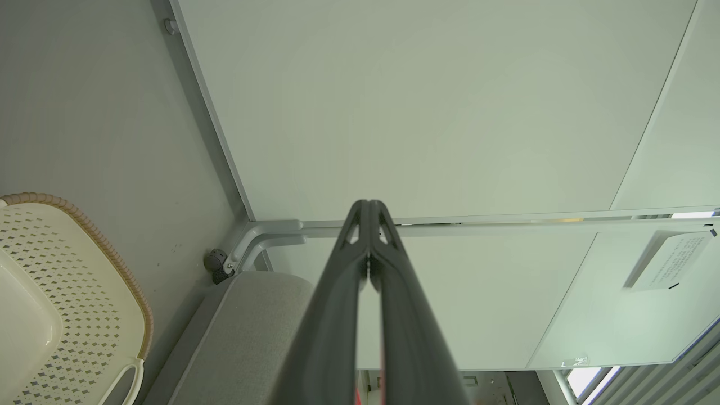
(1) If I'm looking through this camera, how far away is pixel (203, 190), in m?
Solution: 0.781
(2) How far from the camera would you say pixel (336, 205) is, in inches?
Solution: 34.6
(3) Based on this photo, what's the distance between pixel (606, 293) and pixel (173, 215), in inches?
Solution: 59.7
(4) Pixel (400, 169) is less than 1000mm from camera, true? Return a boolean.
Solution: True
